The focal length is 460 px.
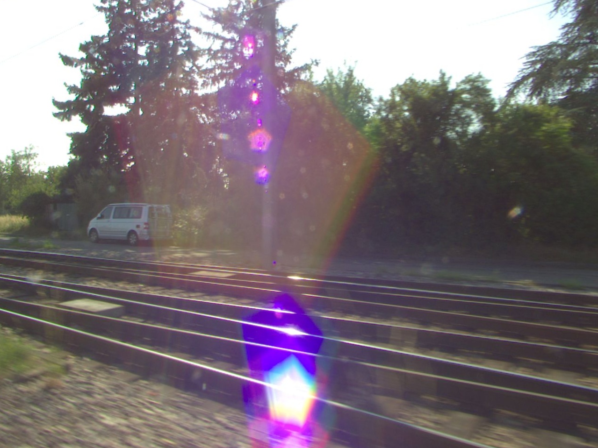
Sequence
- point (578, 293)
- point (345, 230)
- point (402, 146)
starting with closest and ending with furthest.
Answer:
point (578, 293), point (402, 146), point (345, 230)

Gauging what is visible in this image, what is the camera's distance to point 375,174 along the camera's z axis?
53.4 feet

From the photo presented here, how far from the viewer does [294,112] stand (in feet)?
63.3

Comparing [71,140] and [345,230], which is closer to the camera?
[345,230]

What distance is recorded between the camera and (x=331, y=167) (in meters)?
19.1

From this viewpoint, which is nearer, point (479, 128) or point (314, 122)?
point (479, 128)

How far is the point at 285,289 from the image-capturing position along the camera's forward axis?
8.77 m

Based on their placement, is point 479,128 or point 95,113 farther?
point 95,113

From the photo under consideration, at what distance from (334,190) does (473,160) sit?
20.0 ft

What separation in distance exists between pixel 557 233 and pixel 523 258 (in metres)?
1.23

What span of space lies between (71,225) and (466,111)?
84.9 ft

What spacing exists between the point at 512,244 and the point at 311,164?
732cm

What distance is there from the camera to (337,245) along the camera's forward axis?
18.3 m

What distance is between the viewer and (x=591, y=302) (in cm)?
785

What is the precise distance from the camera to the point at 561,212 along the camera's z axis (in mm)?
14696

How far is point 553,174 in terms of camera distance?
14.9 m

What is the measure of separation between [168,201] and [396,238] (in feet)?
41.8

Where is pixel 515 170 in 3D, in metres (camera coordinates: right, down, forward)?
(6.91, -1.66, 15.24)

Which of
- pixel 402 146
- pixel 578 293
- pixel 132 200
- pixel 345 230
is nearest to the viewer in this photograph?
pixel 578 293

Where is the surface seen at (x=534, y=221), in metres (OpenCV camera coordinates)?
(7.40, -0.10, 15.12)

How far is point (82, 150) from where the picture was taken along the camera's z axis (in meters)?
34.9

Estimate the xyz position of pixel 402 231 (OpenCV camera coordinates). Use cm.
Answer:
(390, 25, 1781)

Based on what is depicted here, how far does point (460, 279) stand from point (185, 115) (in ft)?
75.3
